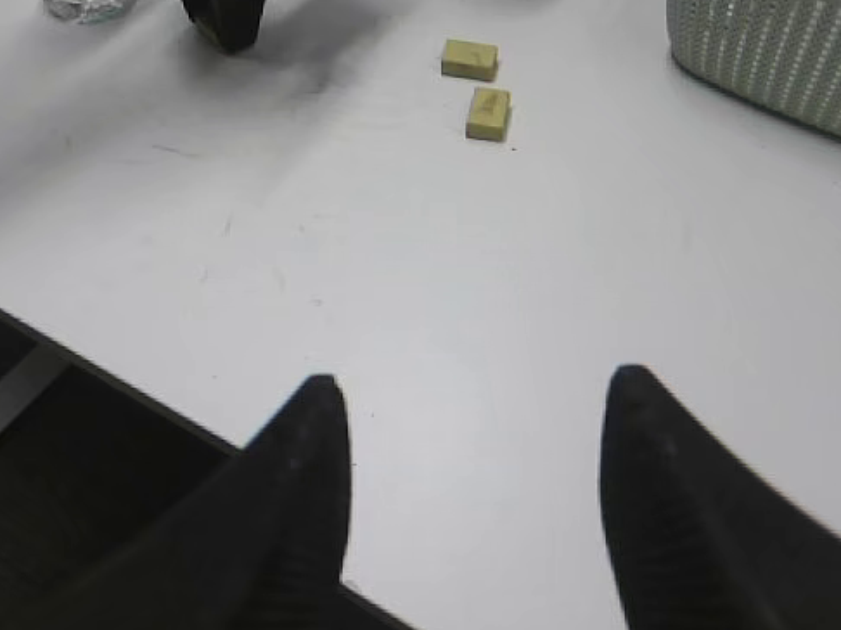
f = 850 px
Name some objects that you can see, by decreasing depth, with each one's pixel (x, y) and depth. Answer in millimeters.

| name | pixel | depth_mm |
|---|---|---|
| yellow block | [462, 59] | 506 |
| yellow block | [490, 108] | 480 |

